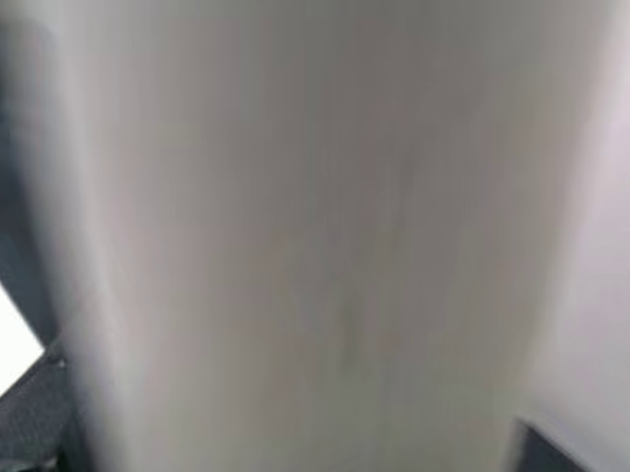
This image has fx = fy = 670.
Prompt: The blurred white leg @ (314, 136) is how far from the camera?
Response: About 5.2 cm.

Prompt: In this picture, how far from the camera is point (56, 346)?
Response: About 7.7 cm.

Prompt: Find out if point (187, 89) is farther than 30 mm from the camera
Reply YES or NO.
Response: YES.

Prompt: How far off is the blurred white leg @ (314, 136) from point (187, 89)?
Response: About 1.0 cm.

